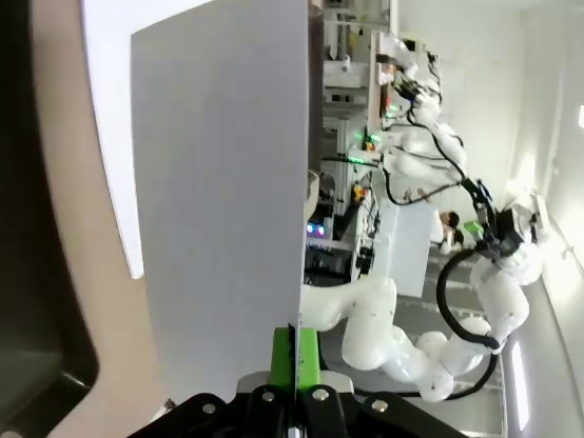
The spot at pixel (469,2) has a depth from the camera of 3996 mm.
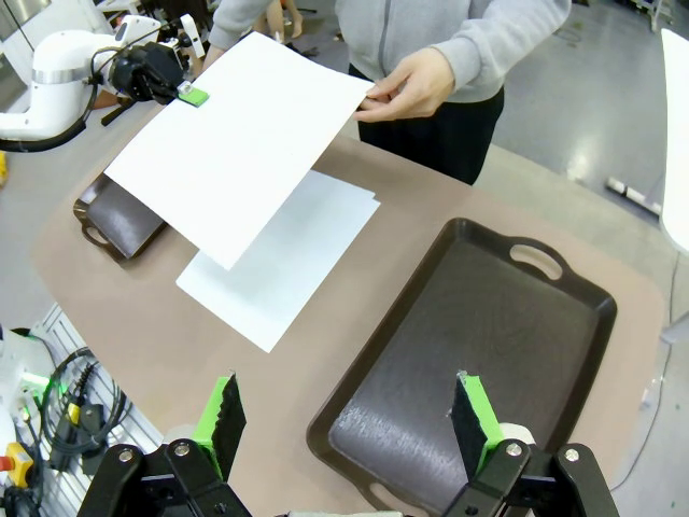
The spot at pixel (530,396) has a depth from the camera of 441 mm.
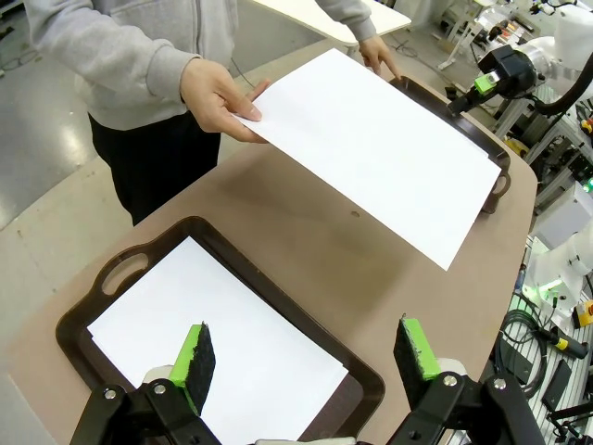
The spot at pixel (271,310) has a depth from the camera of 465 mm.
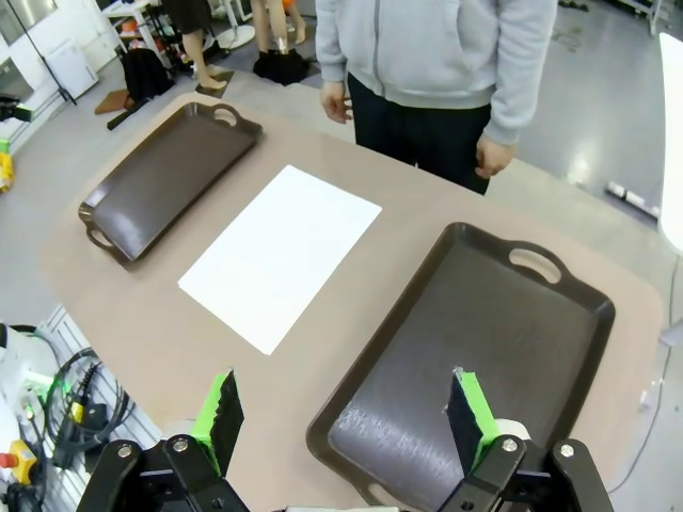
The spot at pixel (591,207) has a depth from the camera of 1557 mm.
